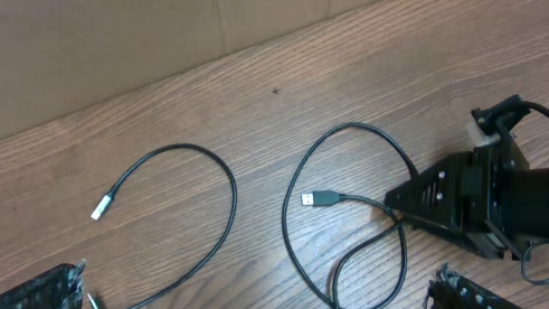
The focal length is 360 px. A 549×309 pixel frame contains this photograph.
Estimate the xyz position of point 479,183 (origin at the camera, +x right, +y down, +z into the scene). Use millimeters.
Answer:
(160, 22, 289)

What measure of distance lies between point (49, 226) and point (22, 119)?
0.139 metres

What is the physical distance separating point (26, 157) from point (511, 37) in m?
0.639

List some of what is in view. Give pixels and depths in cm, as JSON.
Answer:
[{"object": "USB plug", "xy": [324, 198], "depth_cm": 40.8}, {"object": "silver plug", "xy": [101, 208], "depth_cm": 40.5}]

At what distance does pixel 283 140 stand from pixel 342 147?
70 millimetres

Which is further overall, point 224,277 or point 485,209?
point 224,277

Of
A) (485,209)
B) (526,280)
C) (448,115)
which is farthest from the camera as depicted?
(448,115)

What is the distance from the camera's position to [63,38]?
0.361m

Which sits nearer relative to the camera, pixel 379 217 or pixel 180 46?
pixel 379 217

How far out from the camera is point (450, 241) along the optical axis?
1.181 ft

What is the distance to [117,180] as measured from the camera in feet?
1.375

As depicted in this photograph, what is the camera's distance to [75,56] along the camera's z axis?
1.266ft

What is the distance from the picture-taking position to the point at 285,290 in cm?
37.5

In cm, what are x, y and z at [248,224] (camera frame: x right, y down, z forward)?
(-2.9, 7.7, 40.1)

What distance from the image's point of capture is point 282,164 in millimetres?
426

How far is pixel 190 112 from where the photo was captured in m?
0.453

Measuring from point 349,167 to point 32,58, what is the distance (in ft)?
1.182

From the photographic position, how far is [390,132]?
438 mm
